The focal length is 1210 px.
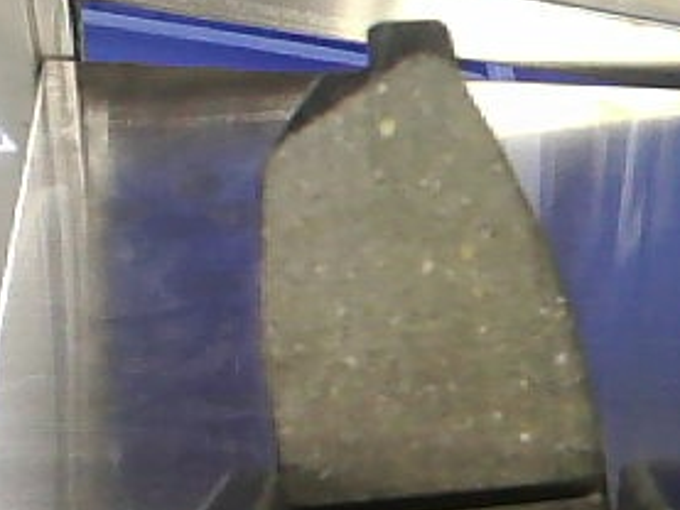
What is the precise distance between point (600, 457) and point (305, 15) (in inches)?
18.34

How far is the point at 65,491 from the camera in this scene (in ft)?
1.338

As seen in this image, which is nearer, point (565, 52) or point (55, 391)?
point (55, 391)

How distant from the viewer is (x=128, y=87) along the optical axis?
0.550 m

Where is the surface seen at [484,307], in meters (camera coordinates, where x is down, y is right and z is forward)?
(0.006, 0.015, 0.124)

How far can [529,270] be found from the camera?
12.5 centimetres

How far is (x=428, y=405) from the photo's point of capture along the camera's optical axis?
0.121 metres

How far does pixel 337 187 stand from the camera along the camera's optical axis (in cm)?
13.0

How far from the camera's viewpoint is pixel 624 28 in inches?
22.92

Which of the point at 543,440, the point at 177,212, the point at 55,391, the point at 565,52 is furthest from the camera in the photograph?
the point at 565,52

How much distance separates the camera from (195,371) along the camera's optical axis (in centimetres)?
44.5

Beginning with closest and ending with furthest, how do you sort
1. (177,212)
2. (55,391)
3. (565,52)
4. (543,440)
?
1. (543,440)
2. (55,391)
3. (177,212)
4. (565,52)

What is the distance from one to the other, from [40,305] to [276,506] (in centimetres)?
36.5

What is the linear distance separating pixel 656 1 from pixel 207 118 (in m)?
0.233

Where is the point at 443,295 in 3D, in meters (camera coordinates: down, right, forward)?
(0.004, 0.011, 0.125)

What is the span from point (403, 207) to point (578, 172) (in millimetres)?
432

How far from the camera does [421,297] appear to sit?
12.5 centimetres

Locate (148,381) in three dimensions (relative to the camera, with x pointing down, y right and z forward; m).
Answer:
(0.045, -0.068, 0.441)

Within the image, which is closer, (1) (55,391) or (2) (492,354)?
(2) (492,354)

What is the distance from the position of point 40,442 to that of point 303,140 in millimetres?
313

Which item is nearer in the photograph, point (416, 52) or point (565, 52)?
point (416, 52)

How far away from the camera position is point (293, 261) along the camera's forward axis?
12.8 centimetres
